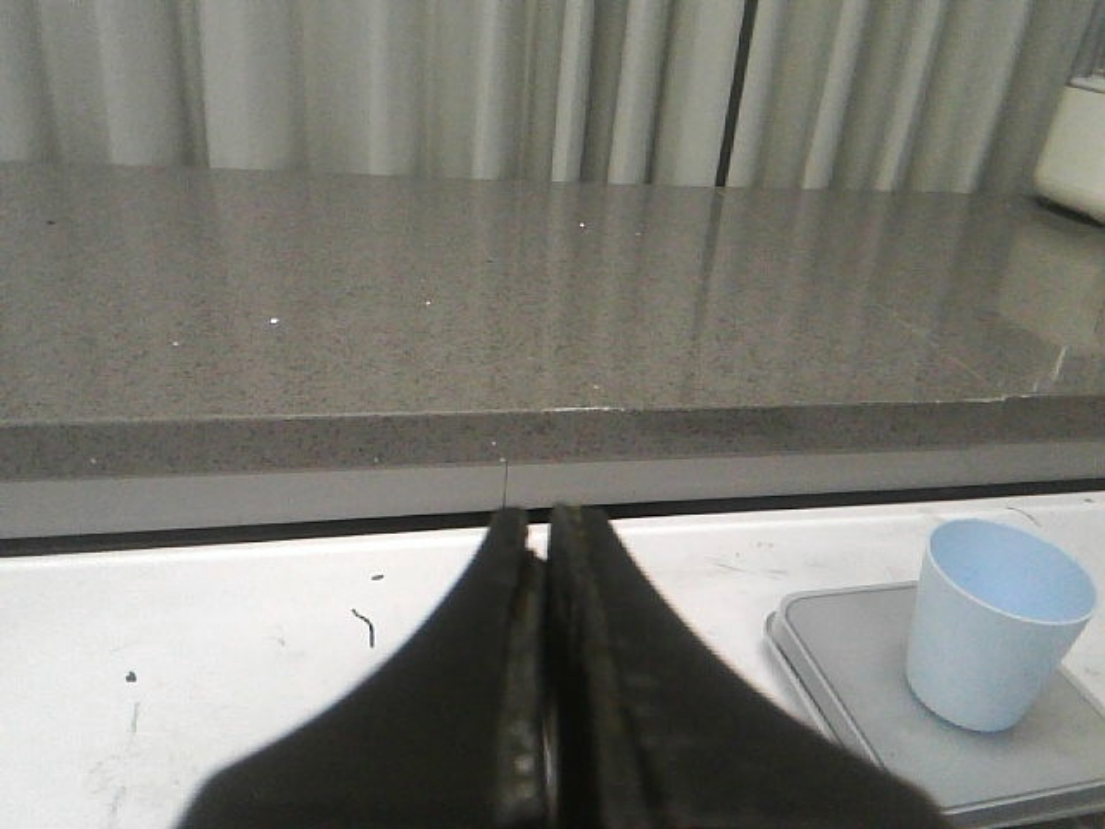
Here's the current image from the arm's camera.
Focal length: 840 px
Now determine: the cup or the scale located at (838, 639), which is farther from the camera? Return JSON.
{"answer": "scale"}
how long the cup is, in cm? No need to be exact. Return JSON.
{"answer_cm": 10}
